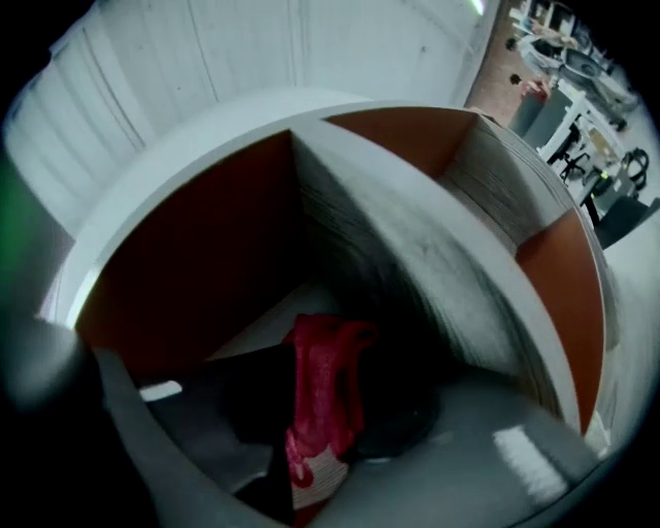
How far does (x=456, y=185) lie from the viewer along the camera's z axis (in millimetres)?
233

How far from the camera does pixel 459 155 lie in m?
0.20

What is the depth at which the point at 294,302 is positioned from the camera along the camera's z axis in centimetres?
14.8

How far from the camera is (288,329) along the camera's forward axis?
0.455 ft

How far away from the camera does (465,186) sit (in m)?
0.22

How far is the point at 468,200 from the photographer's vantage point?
221 millimetres

